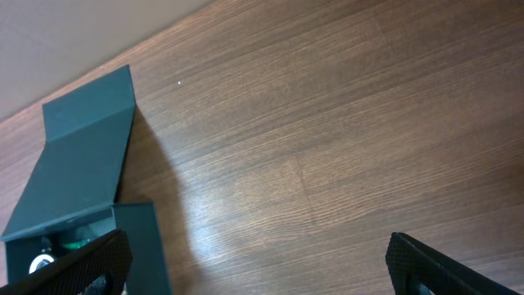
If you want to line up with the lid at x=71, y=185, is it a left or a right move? left
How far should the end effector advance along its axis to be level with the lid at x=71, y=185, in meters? 0.250
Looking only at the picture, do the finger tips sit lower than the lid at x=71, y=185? yes
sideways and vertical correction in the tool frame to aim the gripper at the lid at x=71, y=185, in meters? left 0.274; down 0.139
